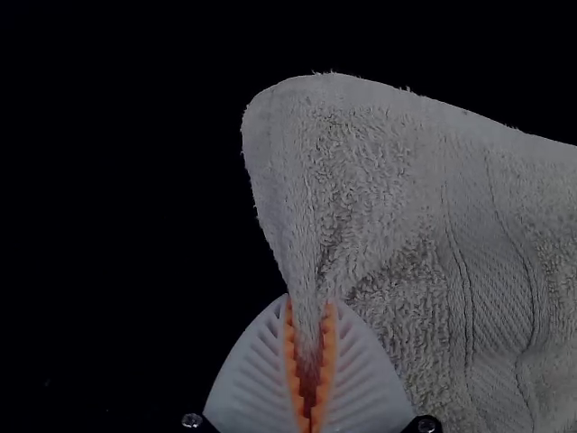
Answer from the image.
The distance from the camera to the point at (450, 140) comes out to 16.1 centimeters.
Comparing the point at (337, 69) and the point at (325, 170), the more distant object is the point at (337, 69).
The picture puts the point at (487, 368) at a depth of 14.7 centimeters.
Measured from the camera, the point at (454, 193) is 15.7 centimeters away.
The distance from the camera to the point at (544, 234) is 15.8 centimeters.
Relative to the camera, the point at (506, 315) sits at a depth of 15.0 centimeters.
